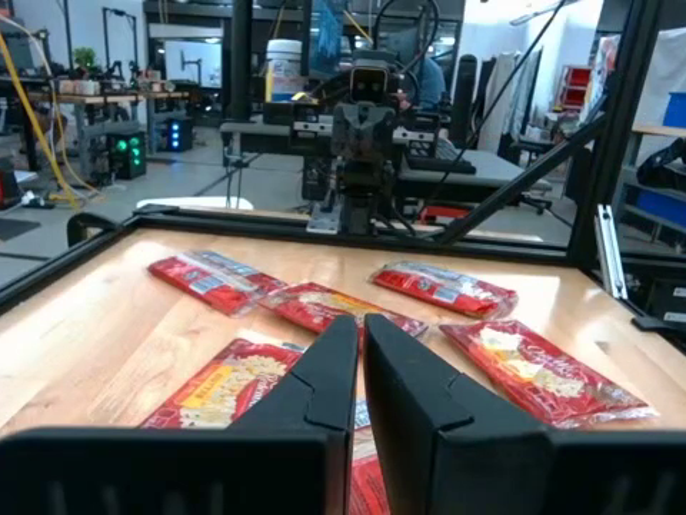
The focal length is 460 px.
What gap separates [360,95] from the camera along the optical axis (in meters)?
0.601

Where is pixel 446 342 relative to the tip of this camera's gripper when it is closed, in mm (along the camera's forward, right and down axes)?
(375, 102, 68)

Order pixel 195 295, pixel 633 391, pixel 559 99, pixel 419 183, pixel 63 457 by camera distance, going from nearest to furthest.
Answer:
pixel 63 457, pixel 633 391, pixel 195 295, pixel 419 183, pixel 559 99

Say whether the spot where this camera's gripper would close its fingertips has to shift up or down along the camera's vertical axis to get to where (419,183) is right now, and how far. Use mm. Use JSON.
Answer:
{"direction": "up", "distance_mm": 192}

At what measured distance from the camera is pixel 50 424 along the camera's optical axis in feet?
1.034

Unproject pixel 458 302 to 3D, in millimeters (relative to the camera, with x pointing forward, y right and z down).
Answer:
(556, 135, 53)

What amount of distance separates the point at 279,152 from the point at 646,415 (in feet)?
2.937

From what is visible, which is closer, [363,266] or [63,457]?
[63,457]

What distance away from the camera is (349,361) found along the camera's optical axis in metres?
0.081

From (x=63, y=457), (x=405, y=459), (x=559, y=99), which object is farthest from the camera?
(x=559, y=99)

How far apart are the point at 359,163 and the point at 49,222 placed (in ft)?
10.455

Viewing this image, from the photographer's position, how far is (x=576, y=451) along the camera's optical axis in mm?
35

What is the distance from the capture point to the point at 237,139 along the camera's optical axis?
1.162 m

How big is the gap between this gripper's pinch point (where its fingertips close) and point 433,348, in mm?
380

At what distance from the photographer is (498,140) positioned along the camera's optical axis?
573.2 cm

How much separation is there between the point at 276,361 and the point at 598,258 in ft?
1.874

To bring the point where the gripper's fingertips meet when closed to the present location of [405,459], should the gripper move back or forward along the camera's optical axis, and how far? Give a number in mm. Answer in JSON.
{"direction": "back", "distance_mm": 34}

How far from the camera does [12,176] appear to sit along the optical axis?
11.021 feet

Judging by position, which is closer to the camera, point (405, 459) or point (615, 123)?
point (405, 459)

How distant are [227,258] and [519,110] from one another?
6.042m

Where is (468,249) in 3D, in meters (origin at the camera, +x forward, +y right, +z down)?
(0.748, 0.197, -0.012)

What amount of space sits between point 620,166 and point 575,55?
5949mm

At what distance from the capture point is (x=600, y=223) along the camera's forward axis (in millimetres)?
715

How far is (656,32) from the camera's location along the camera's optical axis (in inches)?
25.59

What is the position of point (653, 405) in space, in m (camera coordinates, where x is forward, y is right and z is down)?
(0.413, 0.270, 0.129)

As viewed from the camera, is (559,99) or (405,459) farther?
(559,99)

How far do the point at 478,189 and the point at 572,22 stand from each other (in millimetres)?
5718
